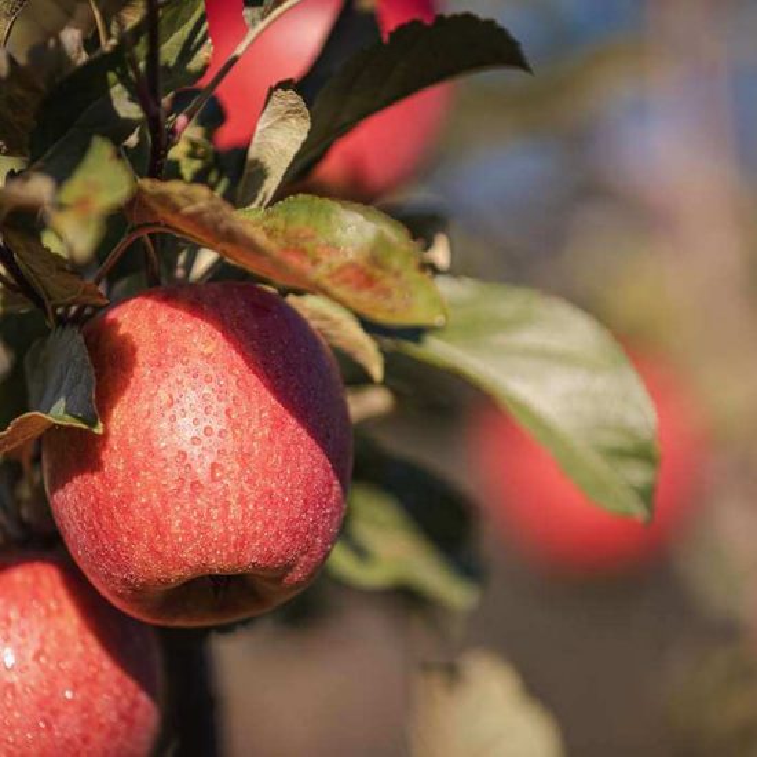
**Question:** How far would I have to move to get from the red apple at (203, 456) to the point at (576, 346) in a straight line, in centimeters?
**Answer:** 16.1 centimeters

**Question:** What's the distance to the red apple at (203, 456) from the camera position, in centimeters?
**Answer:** 47.9 centimeters

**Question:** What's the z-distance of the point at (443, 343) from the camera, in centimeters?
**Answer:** 58.6 centimeters

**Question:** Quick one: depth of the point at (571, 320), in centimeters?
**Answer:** 61.2 centimeters

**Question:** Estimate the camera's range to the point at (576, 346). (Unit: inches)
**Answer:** 23.8 inches

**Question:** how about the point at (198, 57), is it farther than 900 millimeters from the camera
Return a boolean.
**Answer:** false

